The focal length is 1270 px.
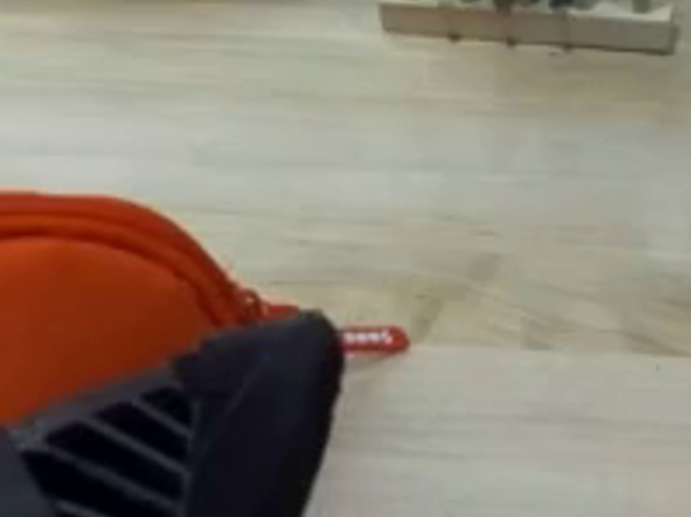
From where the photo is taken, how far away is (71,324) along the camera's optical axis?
335 mm

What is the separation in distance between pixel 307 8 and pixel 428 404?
25.5cm

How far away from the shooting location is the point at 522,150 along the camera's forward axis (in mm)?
484

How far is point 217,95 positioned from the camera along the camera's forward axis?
21.23 inches

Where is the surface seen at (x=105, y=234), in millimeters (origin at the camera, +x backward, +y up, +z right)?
(-336, 6, -57)

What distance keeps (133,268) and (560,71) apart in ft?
0.806

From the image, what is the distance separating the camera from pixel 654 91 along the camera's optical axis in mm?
504

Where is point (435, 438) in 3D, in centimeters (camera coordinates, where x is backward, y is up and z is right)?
(-38.0, -5.4, 2.7)

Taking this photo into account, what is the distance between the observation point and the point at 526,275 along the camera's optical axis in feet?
1.408

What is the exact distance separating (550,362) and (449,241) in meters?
0.071

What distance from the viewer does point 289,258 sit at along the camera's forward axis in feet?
1.485

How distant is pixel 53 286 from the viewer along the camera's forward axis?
33.4 cm

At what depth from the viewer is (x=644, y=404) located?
377mm

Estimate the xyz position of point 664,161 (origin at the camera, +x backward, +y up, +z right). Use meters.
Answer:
(-0.468, 0.037, 0.120)

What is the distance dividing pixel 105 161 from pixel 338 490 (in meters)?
0.196

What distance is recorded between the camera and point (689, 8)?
552mm
